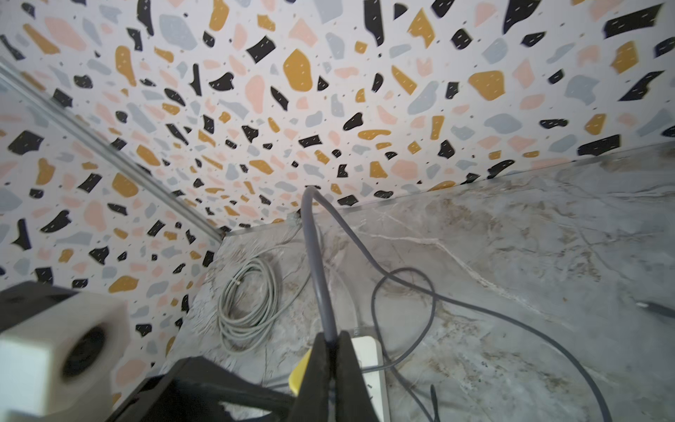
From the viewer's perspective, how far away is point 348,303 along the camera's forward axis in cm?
47.3

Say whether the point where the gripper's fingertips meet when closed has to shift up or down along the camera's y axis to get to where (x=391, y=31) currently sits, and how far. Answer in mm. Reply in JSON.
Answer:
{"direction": "up", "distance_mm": 307}

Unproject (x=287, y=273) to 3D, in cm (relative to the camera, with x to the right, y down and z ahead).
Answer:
(-11.5, 15.2, 59.8)

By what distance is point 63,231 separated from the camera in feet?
1.817

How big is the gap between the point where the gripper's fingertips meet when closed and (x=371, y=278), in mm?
403

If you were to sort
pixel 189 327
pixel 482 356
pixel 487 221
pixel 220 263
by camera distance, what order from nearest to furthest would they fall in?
pixel 482 356 < pixel 487 221 < pixel 189 327 < pixel 220 263

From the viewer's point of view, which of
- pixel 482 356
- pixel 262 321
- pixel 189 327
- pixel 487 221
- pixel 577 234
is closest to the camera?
pixel 482 356

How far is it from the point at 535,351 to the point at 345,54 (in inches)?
19.38

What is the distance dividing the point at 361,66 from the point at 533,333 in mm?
455

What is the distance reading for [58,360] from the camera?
83mm

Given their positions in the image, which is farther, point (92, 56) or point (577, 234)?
point (92, 56)

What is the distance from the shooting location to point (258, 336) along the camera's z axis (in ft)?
1.725

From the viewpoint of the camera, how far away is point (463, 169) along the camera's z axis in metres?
0.515

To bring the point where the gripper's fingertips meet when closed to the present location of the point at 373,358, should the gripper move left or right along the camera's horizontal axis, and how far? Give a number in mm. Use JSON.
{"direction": "right", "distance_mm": 64}

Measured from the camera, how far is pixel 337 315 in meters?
0.469

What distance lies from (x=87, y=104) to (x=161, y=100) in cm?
19.9

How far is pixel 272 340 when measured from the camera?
50.4cm

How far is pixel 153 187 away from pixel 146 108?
0.261m

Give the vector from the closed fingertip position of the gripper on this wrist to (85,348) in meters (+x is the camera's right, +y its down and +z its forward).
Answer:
(-0.101, 0.002, 0.001)

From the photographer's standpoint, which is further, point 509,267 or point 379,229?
point 379,229

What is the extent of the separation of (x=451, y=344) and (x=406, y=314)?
0.076m

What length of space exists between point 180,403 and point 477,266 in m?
0.430

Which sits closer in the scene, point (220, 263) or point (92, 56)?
point (92, 56)

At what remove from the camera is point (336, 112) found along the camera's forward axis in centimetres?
47.3

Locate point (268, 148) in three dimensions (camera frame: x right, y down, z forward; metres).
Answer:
(-0.152, -0.135, 0.564)

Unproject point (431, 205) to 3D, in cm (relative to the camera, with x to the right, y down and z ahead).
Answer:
(21.6, -0.9, 51.8)

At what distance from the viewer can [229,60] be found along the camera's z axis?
1.418 ft
